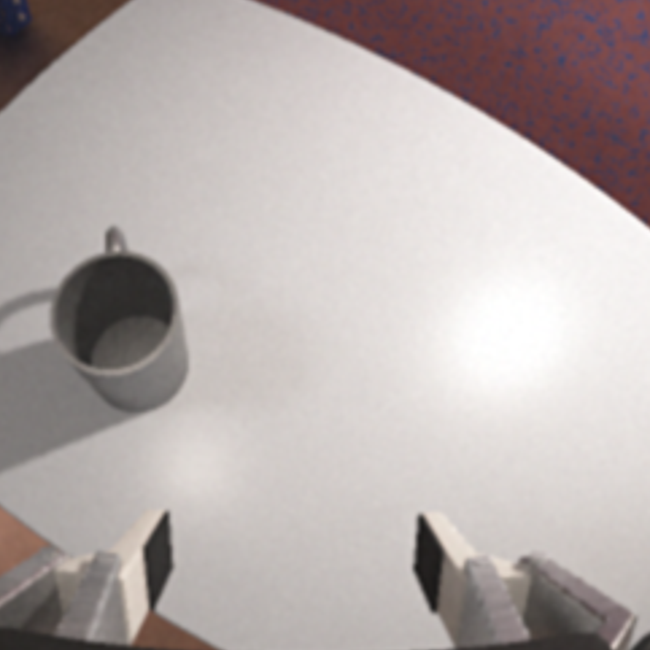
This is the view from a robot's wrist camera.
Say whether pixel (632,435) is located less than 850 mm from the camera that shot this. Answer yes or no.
Yes
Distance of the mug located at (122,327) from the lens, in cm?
It's roughly 36 cm from the lens.
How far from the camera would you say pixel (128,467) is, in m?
The depth is 0.33 m.
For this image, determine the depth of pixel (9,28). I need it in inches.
Maybe 48 in.
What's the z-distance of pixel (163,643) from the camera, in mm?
831 mm, roughly.
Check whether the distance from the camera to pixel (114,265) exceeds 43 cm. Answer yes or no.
No
